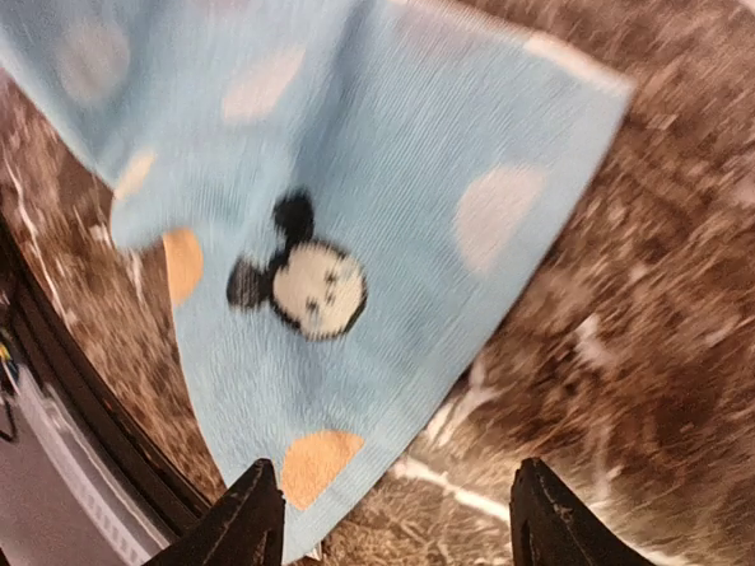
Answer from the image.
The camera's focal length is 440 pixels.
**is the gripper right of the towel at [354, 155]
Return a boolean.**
True

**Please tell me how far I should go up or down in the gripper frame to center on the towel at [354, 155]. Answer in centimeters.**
Shift 5.2 centimeters up.

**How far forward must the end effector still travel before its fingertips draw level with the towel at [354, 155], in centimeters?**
About 11.0 centimeters, forward only.

